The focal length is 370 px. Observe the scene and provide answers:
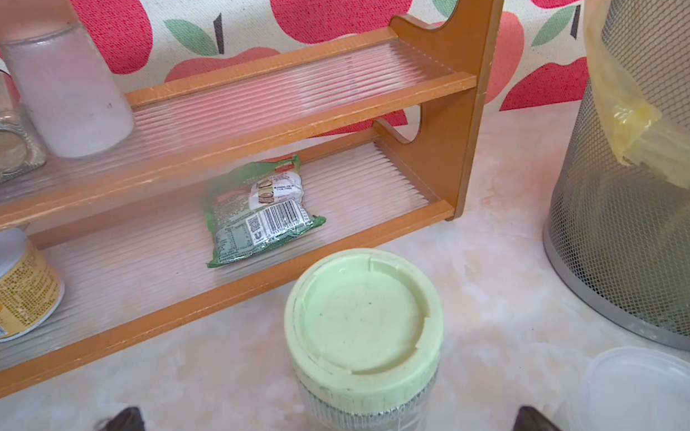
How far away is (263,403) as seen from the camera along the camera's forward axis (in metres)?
0.29

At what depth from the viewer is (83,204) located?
0.24 m

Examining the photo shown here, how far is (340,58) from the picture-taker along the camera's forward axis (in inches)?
14.71

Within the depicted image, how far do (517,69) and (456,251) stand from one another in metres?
0.34

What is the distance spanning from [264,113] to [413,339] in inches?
8.39

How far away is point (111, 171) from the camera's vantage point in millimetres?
262

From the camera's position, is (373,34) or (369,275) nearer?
(369,275)

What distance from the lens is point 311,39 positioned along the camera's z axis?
49.2 centimetres

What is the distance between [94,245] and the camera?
0.40 meters

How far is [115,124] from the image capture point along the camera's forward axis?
273 mm

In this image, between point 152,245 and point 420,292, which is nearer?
point 420,292

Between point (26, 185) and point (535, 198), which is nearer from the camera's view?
point (26, 185)

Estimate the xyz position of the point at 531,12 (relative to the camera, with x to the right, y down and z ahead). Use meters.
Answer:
(0.263, -0.269, 0.536)

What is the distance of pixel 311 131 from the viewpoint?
0.28 metres

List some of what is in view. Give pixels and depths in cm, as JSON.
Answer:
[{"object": "pale green lid", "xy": [362, 341], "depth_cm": 17.9}]

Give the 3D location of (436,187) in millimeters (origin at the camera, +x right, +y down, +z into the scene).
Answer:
(101, -30, 422)

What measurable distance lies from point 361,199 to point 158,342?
25.2cm

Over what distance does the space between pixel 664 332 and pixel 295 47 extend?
47.2 cm
